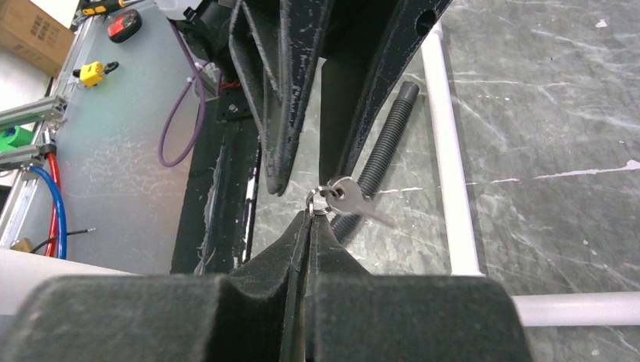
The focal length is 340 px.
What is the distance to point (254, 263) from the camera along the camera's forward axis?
0.298ft

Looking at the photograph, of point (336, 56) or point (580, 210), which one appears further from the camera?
point (580, 210)

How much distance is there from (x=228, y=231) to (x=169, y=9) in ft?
0.95

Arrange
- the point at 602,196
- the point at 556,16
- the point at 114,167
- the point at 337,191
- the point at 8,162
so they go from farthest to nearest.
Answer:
the point at 8,162 > the point at 114,167 > the point at 556,16 > the point at 602,196 > the point at 337,191

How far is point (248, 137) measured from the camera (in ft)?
1.66

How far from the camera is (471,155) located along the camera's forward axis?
375 mm

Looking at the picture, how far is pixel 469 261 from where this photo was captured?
313 mm

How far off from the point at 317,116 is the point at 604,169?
13.04 inches

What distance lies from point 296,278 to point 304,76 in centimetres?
7.2

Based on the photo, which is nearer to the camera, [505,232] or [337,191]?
[337,191]

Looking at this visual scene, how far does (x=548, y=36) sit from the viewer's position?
1.291 feet

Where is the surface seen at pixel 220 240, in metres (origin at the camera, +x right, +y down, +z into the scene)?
(-0.134, 0.081, 0.456)

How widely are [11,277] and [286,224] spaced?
30.6 centimetres

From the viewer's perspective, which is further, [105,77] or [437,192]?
[105,77]

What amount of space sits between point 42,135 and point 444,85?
80.1cm

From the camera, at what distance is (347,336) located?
0.03 m

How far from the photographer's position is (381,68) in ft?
0.42

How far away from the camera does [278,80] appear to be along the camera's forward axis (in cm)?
13.0

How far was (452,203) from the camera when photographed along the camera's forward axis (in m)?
0.34

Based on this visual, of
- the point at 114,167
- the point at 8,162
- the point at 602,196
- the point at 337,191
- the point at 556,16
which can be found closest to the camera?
the point at 337,191

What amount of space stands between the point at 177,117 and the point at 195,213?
0.19 m

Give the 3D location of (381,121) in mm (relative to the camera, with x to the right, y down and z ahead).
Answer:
(79, -78, 435)

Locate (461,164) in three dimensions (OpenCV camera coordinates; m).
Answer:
(0.151, -0.018, 0.355)
